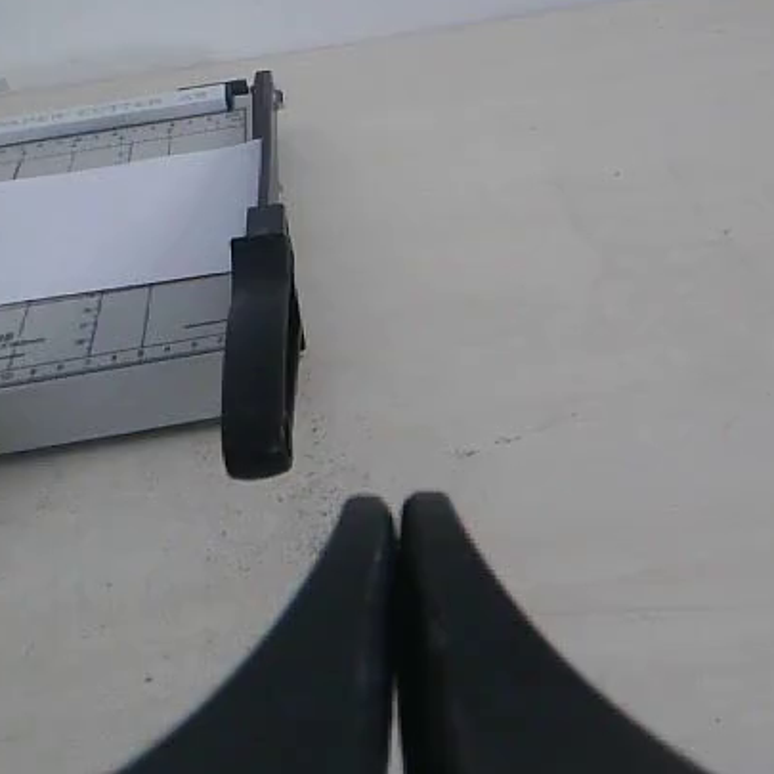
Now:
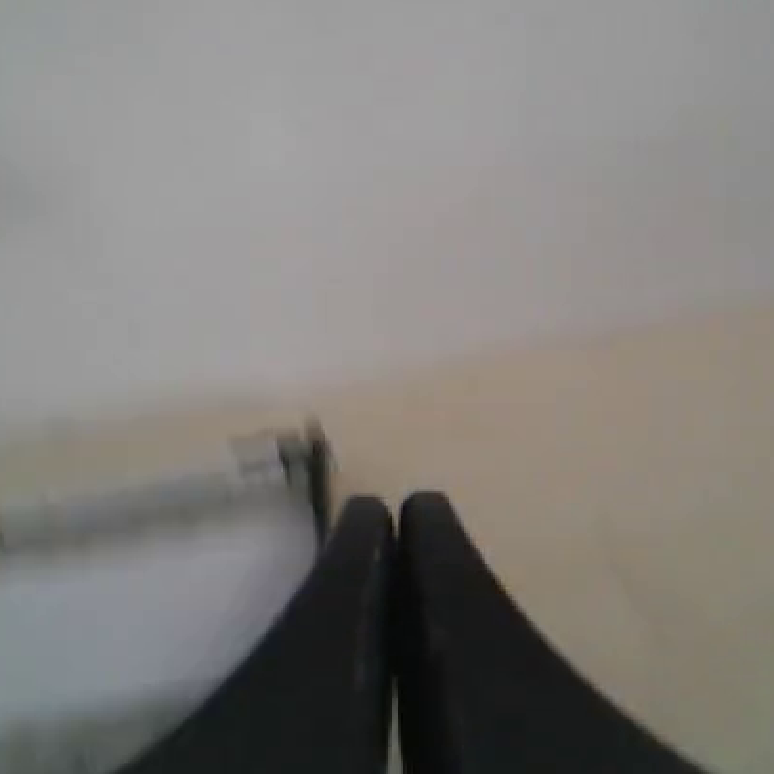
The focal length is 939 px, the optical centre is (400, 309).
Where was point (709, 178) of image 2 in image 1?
out of view
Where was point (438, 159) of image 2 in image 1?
out of view
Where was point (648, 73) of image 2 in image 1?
out of view
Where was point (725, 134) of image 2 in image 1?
out of view
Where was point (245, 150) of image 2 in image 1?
out of view
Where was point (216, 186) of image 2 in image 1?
out of view
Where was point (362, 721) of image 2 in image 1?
on the gripper
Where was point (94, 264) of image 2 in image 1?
out of view
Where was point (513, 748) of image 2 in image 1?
on the gripper
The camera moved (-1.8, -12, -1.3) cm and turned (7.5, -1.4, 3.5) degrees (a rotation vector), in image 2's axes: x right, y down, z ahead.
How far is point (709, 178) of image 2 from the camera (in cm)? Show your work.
Match in image 1: out of view, so can't triangulate
Depth ≈ 53.0 cm
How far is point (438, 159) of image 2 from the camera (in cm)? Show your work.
Match in image 1: out of view, so can't triangulate
Depth ≈ 49.9 cm
